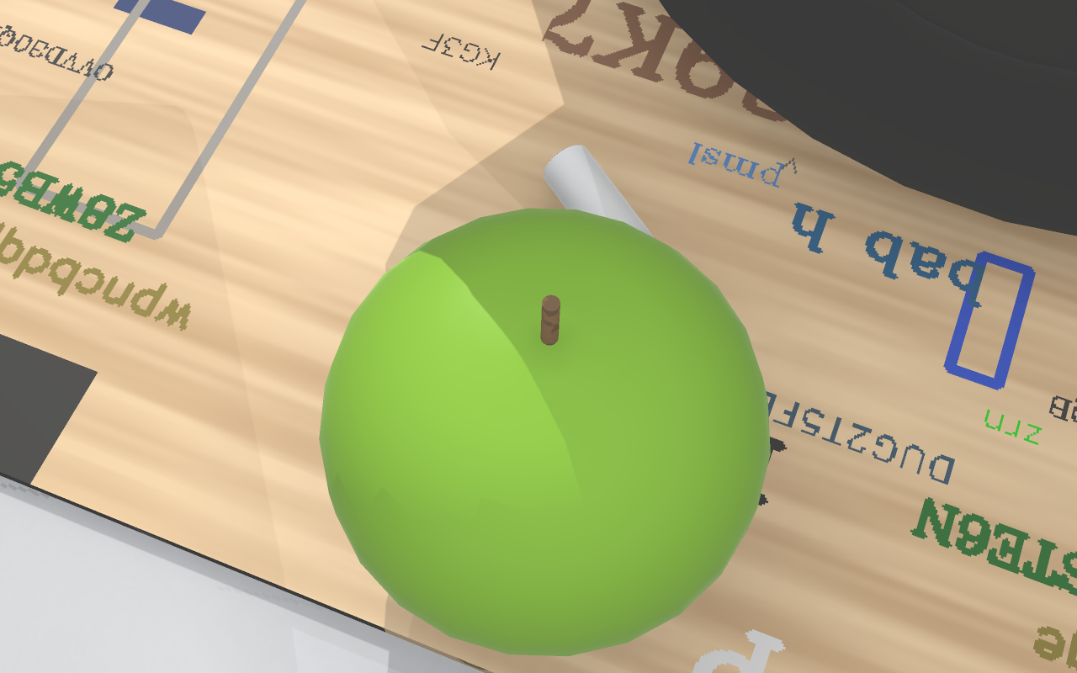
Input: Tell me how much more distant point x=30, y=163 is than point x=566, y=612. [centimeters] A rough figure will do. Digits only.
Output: 9
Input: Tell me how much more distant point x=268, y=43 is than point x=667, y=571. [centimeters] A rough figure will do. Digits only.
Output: 10
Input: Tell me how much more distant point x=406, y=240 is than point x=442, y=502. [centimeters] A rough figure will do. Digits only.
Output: 9
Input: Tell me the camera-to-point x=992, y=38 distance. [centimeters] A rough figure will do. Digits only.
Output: 30
